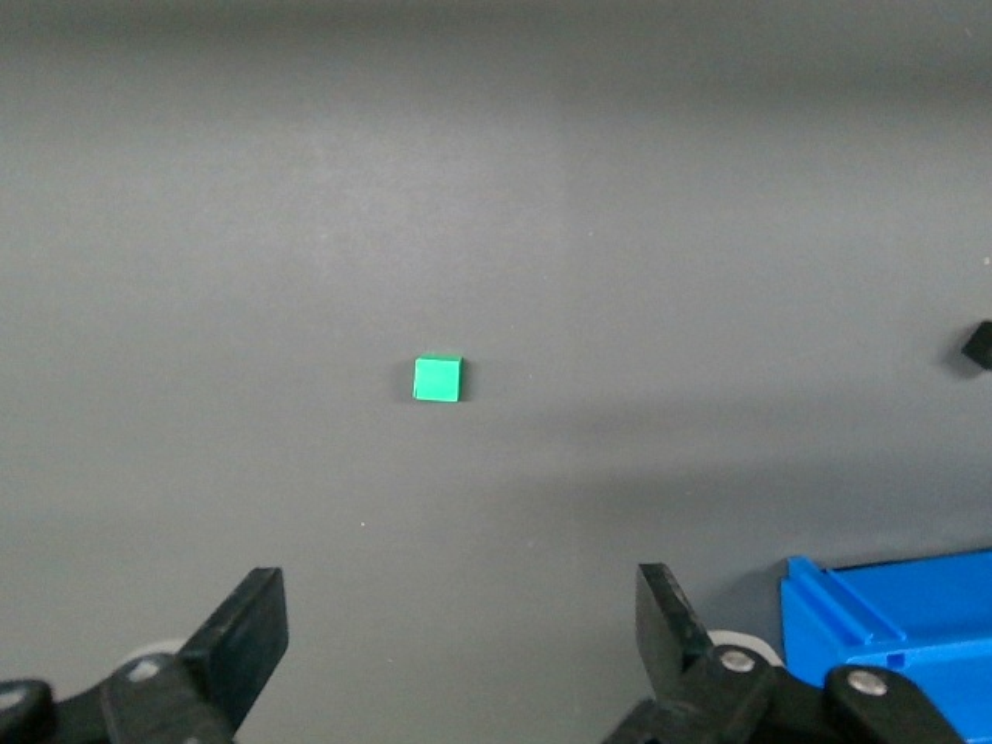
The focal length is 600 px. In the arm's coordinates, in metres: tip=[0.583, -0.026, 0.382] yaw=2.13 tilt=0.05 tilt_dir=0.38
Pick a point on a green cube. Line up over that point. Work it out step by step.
Green cube: at (437, 378)
Going straight down, the gripper lands at: (493, 391)
Gap right in the picture ≈ -0.049 m
Gap up in the picture ≈ 0.013 m
Picture right, in the arm's axes = (cos(yaw), sin(yaw)) = (cos(2.13), sin(2.13)) = (-0.531, 0.848)
Picture up, in the arm's axes = (-sin(yaw), cos(yaw)) = (-0.848, -0.531)
Move = gap right × picture right + gap up × picture up = -0.049 × (-0.531, 0.848) + 0.013 × (-0.848, -0.531) = (0.015, -0.048) m
Target = tip + move = (0.583, -0.026) + (0.015, -0.048) = (0.598, -0.074) m
Length of the move = √(0.015² + (-0.048)²) = 0.050 m
Lined up already (within 0.02 m)? 0.050 ≥ 0.02, so no
